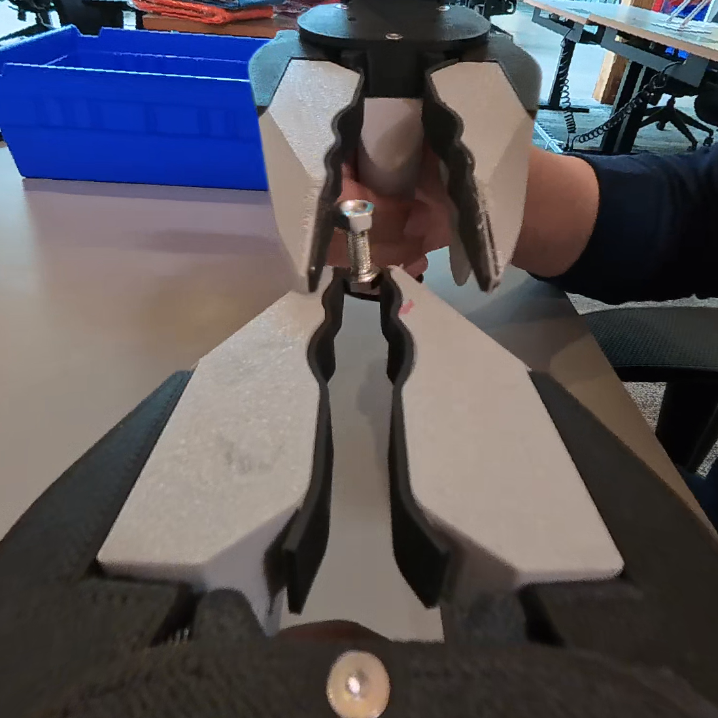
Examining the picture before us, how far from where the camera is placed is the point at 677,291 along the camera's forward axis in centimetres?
34.7

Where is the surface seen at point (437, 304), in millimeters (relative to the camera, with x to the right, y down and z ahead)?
(17, -13, 113)

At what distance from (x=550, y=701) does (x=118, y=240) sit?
434 millimetres

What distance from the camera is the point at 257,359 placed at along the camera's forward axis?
98 millimetres

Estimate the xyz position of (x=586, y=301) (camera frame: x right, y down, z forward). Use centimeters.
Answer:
(61.2, -16.7, 140.4)

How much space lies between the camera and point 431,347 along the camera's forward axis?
0.101 m

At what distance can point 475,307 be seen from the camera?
36.9 centimetres

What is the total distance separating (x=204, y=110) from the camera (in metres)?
0.439

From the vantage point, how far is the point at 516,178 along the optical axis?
131 millimetres

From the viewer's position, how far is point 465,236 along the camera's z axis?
12.5 centimetres

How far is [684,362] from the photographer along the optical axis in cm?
43.8

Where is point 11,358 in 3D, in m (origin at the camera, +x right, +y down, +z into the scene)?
(-0.196, -0.003, 0.299)

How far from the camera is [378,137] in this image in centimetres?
19.9
